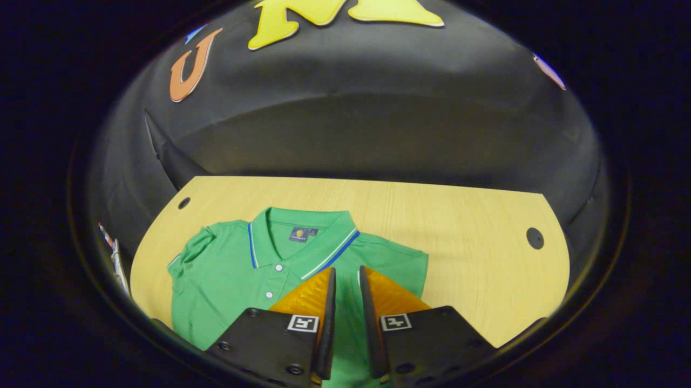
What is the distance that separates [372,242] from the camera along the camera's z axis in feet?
0.741

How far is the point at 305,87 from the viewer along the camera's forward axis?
219mm

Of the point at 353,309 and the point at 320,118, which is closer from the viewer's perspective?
the point at 353,309

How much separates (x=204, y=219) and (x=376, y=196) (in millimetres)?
389

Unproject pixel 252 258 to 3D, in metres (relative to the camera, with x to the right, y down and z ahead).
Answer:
(-0.137, 0.099, 0.213)

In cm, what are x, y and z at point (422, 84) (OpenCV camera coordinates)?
(11.1, -18.8, 18.0)

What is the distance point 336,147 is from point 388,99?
137 millimetres

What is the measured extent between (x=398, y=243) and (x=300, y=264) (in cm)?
13.5

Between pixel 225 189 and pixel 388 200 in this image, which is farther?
pixel 225 189

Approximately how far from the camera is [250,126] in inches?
11.45

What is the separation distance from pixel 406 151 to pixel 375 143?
58mm

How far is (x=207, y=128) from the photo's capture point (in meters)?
0.289

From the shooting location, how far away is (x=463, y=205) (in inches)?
10.30

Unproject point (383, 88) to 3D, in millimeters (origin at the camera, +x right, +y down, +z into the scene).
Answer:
(54, -183, 202)

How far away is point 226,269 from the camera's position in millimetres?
192

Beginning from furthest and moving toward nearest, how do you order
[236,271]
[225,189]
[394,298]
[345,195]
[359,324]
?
[225,189]
[345,195]
[236,271]
[359,324]
[394,298]

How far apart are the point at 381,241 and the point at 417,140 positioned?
19.4cm

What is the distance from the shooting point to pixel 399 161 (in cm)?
30.3

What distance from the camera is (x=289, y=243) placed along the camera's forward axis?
23.4cm

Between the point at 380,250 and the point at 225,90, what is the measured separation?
0.451 m

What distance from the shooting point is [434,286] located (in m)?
0.164

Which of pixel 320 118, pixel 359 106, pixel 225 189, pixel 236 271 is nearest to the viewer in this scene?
pixel 236 271
